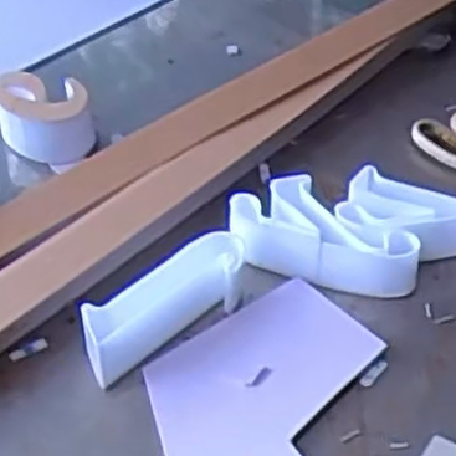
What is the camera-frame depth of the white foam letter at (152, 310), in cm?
59.6
